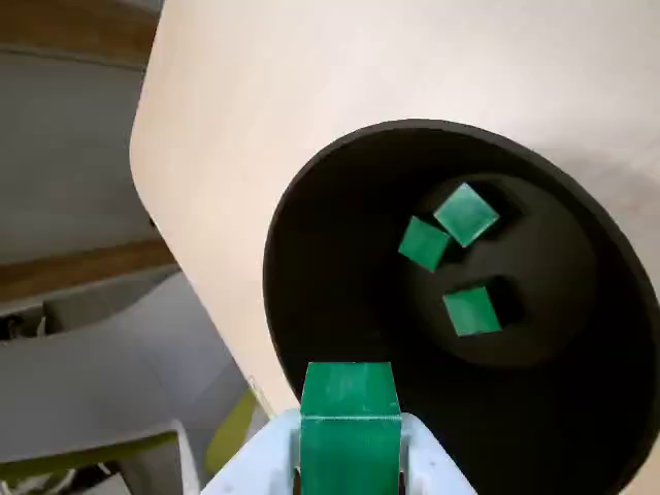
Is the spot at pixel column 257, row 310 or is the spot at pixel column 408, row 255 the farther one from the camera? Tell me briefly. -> That's the spot at pixel column 257, row 310.
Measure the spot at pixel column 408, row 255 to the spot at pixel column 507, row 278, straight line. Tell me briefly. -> Close to 0.047 m.
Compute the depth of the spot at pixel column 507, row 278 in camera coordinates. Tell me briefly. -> It's 0.174 m away.
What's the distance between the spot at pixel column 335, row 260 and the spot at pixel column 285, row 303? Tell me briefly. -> Straight line: 0.038 m.
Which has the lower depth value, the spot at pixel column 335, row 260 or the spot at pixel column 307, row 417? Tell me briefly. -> The spot at pixel column 307, row 417 is closer to the camera.
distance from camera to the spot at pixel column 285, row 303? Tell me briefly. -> About 0.166 m from the camera.
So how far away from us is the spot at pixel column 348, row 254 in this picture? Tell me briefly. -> Looks like 0.189 m.
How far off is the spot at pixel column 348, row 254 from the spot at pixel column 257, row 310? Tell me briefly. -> It's about 0.154 m.
